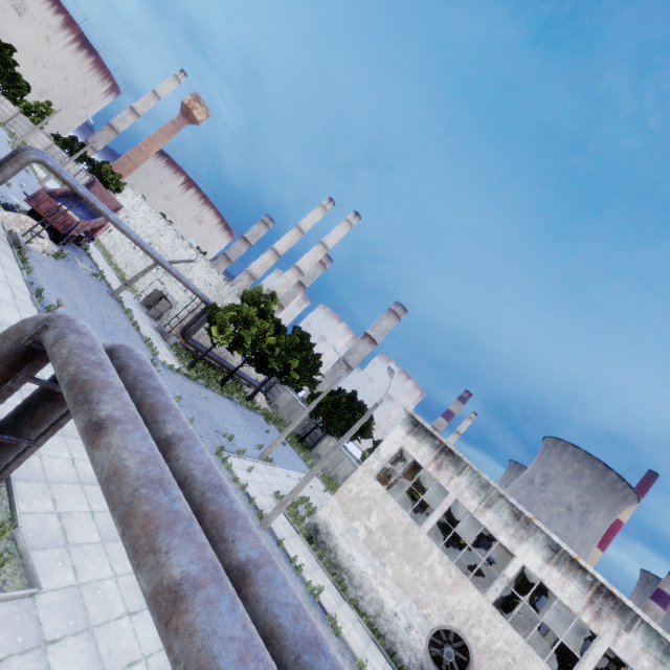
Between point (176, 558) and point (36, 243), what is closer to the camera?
point (176, 558)

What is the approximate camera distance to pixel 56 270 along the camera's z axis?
22.6 meters

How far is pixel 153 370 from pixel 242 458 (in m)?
18.8

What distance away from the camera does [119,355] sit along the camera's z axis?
5367mm

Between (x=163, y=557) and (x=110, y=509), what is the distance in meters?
0.81

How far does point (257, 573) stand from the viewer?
3.49 meters

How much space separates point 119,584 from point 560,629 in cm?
2164

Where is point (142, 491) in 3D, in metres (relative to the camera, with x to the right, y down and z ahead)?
(-1.78, 1.45, 3.11)

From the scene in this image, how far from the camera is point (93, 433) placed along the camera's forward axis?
3.50 metres

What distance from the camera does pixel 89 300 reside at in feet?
75.7

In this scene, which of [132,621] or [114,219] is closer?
[132,621]

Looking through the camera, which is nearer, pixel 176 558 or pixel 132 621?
pixel 176 558

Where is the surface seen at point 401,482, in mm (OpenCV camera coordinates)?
(7286, 16122, 36719)

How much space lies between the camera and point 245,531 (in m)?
3.80

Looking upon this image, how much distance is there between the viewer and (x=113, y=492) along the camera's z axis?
3135mm

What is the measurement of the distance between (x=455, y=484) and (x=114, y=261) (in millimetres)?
42713

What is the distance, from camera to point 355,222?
59656mm

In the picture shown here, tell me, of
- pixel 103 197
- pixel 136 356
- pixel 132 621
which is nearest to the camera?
pixel 136 356

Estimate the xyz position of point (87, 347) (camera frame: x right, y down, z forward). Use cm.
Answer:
(-319, 15, 431)

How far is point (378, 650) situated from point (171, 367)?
2129 centimetres

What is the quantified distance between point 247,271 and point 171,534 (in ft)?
197

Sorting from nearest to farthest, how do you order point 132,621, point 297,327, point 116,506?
1. point 116,506
2. point 132,621
3. point 297,327

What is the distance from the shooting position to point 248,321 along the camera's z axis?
29172 mm
